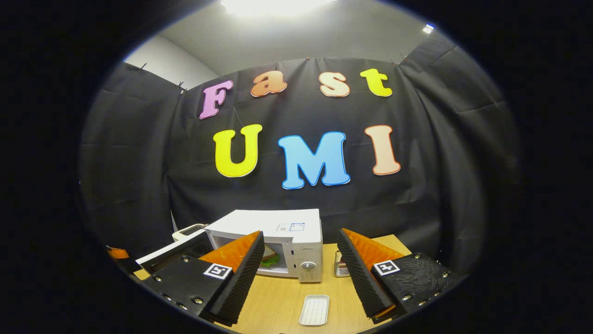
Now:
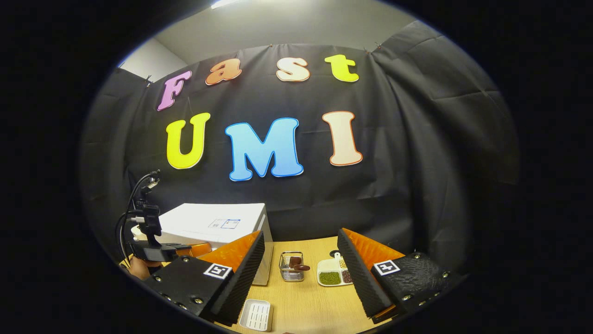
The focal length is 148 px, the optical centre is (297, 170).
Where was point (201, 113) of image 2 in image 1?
[252, 124]
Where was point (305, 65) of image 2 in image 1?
[344, 80]
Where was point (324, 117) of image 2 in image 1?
[366, 130]
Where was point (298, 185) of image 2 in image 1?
[345, 192]
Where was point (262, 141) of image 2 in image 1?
[313, 153]
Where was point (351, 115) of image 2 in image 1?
[389, 128]
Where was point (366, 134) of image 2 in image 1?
[403, 145]
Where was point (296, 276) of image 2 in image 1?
[347, 271]
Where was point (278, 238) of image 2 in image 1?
[329, 240]
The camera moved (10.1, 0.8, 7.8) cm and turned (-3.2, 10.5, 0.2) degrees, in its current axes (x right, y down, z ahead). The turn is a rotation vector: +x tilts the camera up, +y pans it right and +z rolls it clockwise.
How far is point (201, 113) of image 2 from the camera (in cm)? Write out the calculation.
Match in image 1: (252, 124)
Lens distortion: too large to triangulate
Depth ≈ 56.5 cm
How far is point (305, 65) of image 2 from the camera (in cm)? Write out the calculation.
Match in image 1: (344, 80)
Lens distortion: too large to triangulate
Depth ≈ 61.6 cm
